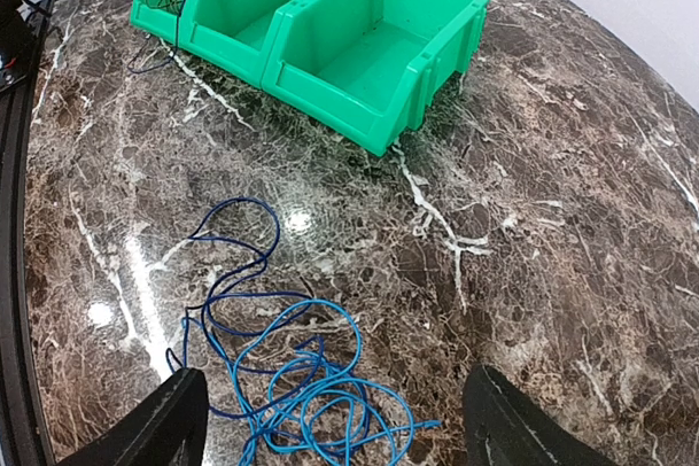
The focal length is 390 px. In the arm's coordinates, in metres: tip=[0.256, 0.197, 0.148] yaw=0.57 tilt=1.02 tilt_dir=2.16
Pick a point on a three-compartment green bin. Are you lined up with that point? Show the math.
Three-compartment green bin: at (352, 35)
Where the gripper would land if lowered vertically: (343, 405)
Error right in the picture: about 0.014 m
Error up in the picture: about 0.320 m
Picture right, in the arm's axes = (cos(yaw), sin(yaw)) = (cos(0.57), sin(0.57)) = (0.842, 0.540)
Picture up, in the arm's axes = (-sin(yaw), cos(yaw)) = (-0.540, 0.842)
Move = error right * picture right + error up * picture up = 0.014 * (0.842, 0.540) + 0.320 * (-0.540, 0.842) = (-0.161, 0.277) m
Goal = tip + move = (0.256, 0.197) + (-0.161, 0.277) = (0.095, 0.474) m
Length of the move = sqrt((-0.161)^2 + 0.277^2) = 0.320 m
Lined up (within 0.02 m)? 0.320 >= 0.02, so no
